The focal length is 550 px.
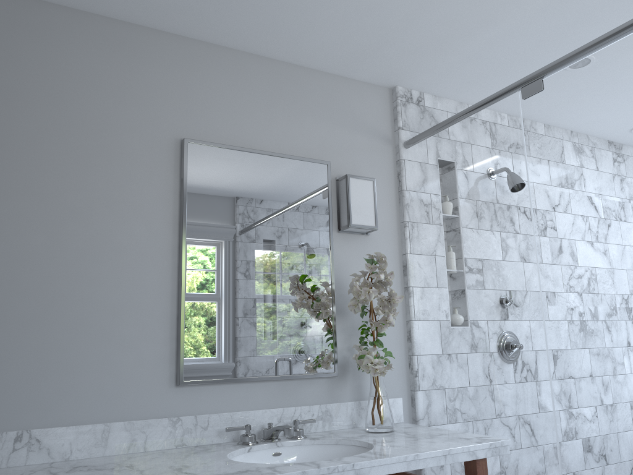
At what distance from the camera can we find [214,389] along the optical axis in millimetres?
2129

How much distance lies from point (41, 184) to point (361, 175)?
4.62 ft

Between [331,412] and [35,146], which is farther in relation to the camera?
[331,412]

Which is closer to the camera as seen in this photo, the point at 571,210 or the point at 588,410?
the point at 588,410

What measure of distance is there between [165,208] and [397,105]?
4.40 ft

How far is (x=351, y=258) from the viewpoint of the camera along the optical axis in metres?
2.56

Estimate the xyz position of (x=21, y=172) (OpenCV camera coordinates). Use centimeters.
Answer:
(-104, -23, 194)

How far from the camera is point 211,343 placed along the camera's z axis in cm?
213

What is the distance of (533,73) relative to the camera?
2.12 m

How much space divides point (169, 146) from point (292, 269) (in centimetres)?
72

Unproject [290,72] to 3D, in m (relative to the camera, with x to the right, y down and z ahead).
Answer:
(-0.12, -0.78, 2.59)

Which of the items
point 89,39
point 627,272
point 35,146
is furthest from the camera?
point 627,272

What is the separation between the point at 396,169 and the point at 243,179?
0.86 meters

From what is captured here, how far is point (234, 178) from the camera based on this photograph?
2313 millimetres

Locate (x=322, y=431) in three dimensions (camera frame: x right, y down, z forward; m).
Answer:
(0.02, 0.81, 2.30)

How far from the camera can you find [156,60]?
2268mm

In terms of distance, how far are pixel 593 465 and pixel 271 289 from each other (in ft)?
11.4

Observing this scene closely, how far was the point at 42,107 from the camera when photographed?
2.02 metres

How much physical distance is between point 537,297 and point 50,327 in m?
4.45

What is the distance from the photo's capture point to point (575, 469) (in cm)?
429

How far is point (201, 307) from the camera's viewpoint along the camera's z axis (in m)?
2.14

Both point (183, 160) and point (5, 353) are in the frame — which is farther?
point (183, 160)

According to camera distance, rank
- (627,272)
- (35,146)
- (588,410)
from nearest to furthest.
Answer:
1. (35,146)
2. (588,410)
3. (627,272)
